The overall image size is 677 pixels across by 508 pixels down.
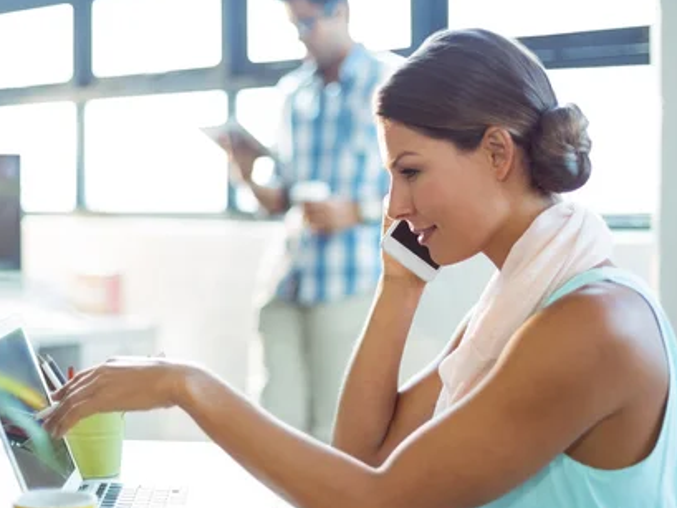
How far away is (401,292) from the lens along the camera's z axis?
1.45m

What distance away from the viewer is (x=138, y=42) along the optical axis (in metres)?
3.73

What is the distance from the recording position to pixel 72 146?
12.9 feet

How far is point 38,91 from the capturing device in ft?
13.0

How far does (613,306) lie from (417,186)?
29 centimetres

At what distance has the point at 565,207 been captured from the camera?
1.19 meters

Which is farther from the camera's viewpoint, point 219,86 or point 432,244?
point 219,86

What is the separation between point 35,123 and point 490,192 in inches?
128

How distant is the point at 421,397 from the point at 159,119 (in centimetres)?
249

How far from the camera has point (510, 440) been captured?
97 centimetres

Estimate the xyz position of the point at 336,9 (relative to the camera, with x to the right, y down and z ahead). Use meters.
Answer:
(0.00, -0.63, 2.59)

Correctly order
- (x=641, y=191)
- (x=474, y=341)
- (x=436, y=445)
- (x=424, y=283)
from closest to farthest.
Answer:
1. (x=436, y=445)
2. (x=474, y=341)
3. (x=424, y=283)
4. (x=641, y=191)

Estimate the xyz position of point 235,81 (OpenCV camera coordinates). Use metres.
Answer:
(-0.35, -0.59, 3.43)

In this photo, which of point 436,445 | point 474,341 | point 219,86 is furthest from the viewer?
point 219,86

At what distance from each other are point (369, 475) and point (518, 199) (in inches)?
16.0

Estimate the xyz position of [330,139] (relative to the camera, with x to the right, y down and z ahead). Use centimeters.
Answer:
(-2, -31, 268)

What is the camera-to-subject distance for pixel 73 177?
3.95 metres

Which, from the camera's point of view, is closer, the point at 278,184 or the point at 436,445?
the point at 436,445

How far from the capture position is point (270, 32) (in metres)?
3.42

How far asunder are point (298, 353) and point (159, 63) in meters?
1.40

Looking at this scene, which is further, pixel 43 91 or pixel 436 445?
pixel 43 91

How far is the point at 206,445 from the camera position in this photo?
149cm

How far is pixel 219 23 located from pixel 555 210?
8.30 feet
